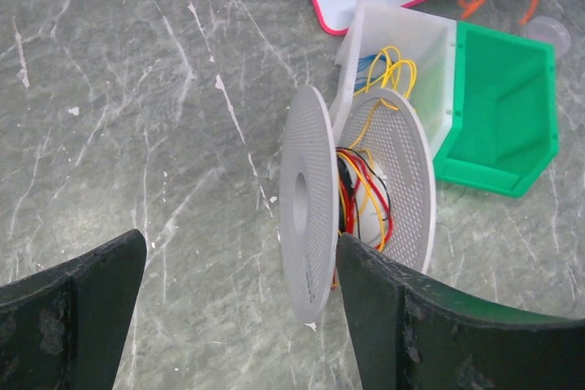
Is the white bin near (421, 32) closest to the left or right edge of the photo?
right
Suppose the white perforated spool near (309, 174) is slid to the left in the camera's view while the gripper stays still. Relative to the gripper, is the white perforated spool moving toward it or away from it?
toward it
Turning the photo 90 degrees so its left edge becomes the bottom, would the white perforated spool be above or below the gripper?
above
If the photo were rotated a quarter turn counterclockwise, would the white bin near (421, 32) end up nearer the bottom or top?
top
